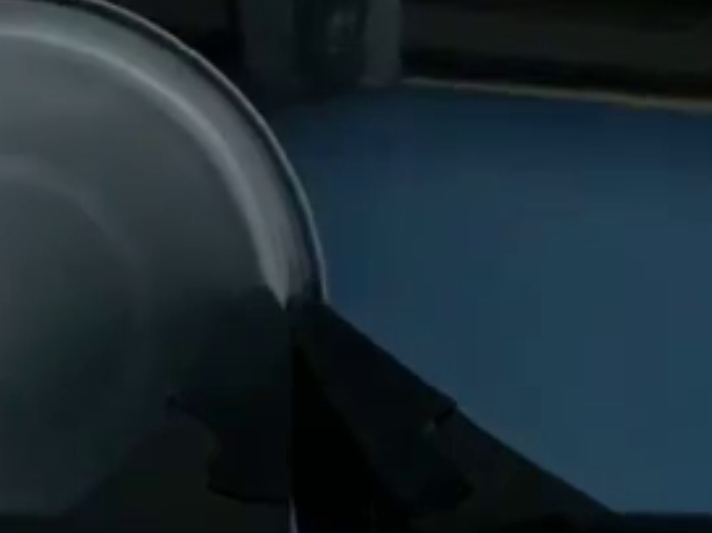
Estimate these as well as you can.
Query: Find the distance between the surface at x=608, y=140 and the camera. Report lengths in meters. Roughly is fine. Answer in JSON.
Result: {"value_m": 0.17}
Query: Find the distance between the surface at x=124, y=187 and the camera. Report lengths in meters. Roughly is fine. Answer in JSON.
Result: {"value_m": 0.11}
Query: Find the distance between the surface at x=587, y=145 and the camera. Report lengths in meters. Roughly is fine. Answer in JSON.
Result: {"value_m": 0.17}
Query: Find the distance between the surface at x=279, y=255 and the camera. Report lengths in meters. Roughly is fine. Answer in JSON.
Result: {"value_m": 0.11}
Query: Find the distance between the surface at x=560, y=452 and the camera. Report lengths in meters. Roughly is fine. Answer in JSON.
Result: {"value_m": 0.17}
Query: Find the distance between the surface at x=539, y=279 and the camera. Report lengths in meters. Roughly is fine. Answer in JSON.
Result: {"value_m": 0.17}
